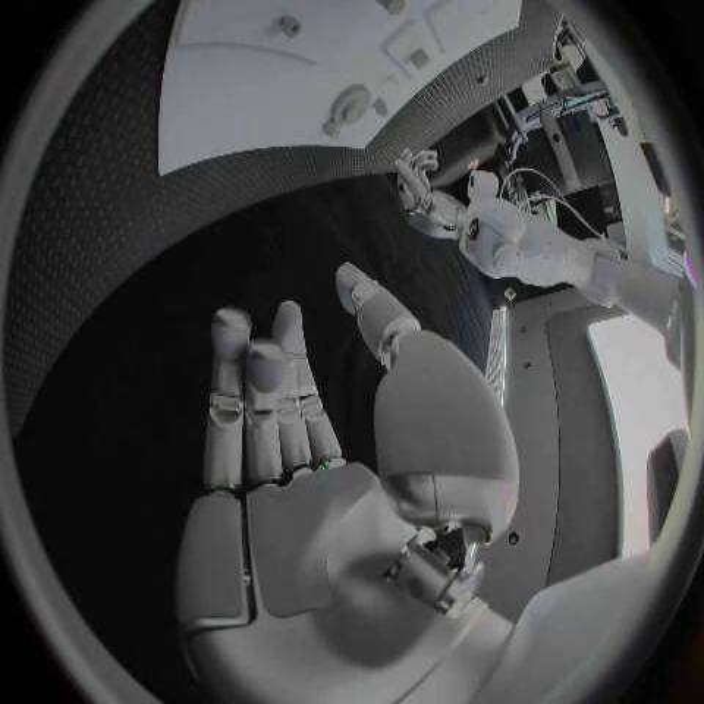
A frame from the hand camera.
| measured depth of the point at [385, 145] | 39.3cm |
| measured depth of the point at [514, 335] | 219.6cm |
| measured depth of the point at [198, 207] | 19.3cm |
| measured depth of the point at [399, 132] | 35.8cm |
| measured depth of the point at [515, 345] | 209.9cm |
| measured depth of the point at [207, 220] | 23.0cm |
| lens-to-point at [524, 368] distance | 183.8cm |
